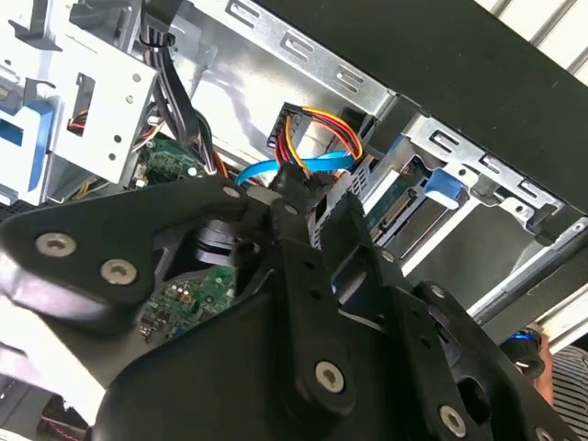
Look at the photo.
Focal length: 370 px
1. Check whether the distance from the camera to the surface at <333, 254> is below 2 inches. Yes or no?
no
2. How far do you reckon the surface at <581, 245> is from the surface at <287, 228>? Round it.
around 6 inches
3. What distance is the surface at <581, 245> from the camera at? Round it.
around 7 inches
